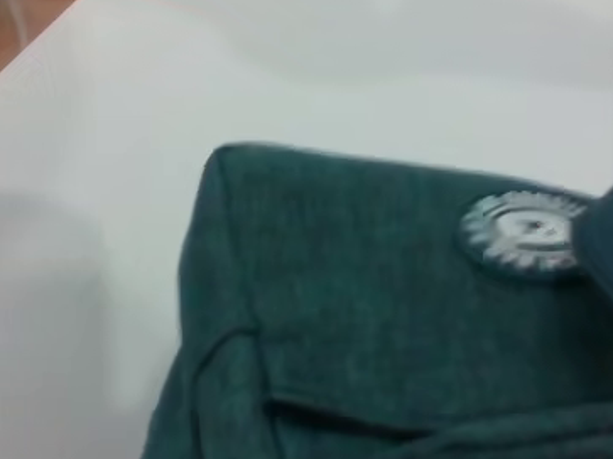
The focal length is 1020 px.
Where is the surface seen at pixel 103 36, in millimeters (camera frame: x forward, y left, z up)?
(449, 87, 83)

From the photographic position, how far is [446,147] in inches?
19.08

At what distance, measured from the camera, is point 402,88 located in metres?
0.50

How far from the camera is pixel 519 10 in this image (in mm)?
566

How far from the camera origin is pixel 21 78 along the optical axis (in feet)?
1.38

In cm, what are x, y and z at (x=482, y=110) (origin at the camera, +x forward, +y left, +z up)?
(50.9, -8.7, 5.9)

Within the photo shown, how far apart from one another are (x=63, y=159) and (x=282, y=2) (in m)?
0.15

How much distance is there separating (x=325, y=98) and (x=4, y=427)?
21.7 centimetres

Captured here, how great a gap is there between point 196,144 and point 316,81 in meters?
0.08

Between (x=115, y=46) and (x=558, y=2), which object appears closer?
(x=115, y=46)

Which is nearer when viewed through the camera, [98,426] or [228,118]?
[98,426]

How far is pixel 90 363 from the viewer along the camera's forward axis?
0.36m

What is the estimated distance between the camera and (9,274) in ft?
1.21

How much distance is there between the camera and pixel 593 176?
0.51 m

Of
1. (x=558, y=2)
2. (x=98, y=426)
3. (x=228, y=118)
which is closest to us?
(x=98, y=426)

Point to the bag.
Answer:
(456,429)

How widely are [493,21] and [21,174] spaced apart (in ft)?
0.91

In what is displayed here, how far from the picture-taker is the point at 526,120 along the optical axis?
51.6 centimetres
